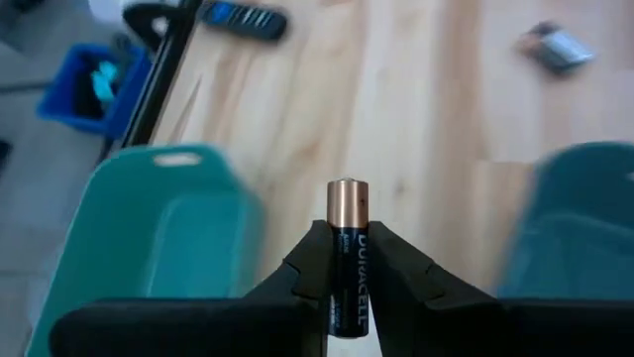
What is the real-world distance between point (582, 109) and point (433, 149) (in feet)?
0.38

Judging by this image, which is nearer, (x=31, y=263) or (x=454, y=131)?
(x=454, y=131)

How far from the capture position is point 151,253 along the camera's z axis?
316mm

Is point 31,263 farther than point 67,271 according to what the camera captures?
Yes

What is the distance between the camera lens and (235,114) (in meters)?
0.36

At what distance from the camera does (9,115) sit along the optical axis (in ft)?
7.49

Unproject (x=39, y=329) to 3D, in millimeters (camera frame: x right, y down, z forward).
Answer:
(-206, 109, 233)

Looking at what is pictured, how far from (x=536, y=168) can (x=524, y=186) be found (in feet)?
0.06

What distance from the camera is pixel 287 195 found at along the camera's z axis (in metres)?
0.30

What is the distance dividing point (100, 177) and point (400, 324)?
292 millimetres

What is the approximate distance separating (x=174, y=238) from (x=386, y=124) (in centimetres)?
23.5

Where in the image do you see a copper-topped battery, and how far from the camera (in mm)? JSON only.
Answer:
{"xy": [347, 257], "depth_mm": 99}

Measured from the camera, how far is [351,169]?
0.29m

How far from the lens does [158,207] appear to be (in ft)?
1.06

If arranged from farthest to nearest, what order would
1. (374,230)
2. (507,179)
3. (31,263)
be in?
(31,263), (507,179), (374,230)

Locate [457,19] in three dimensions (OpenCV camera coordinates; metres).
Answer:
(0.134, -0.159, 0.312)

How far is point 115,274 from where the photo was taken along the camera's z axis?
28.6cm

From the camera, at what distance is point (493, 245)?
231mm
